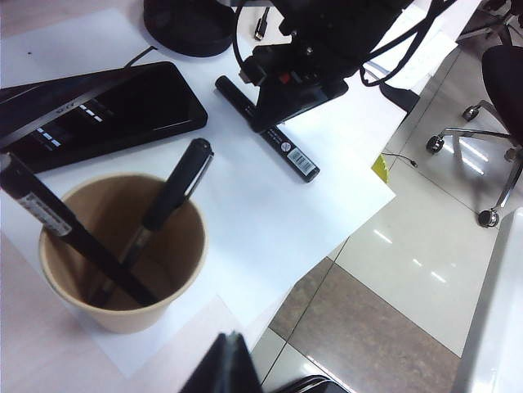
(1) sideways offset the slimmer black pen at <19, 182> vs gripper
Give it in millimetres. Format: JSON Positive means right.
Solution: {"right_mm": -90}
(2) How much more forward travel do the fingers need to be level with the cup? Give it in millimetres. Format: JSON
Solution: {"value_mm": 114}
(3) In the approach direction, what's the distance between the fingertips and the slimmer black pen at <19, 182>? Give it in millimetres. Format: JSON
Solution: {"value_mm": 67}
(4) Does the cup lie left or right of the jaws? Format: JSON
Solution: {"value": "left"}
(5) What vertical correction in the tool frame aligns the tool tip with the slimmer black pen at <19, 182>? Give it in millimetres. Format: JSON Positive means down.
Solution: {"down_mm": -13}
